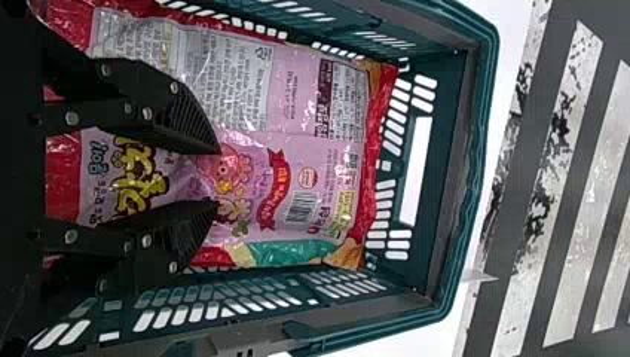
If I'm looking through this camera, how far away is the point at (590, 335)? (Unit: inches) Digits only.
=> 117.8
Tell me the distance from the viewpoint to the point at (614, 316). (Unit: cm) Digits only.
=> 322.4
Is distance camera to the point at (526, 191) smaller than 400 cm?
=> yep
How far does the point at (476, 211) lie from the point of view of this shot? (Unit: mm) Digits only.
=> 218
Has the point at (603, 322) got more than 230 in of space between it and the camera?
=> nope
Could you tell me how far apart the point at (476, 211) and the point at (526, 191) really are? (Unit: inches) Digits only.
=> 84.8
